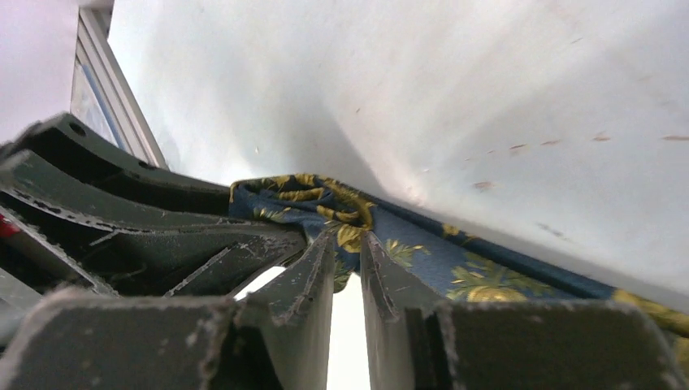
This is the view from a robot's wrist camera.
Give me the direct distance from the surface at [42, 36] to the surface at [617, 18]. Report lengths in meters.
0.577

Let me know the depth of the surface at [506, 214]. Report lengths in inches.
5.7

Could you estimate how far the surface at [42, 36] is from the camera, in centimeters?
42.7

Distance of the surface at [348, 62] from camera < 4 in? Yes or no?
no

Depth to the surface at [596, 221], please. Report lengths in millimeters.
125

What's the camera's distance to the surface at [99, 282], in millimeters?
141

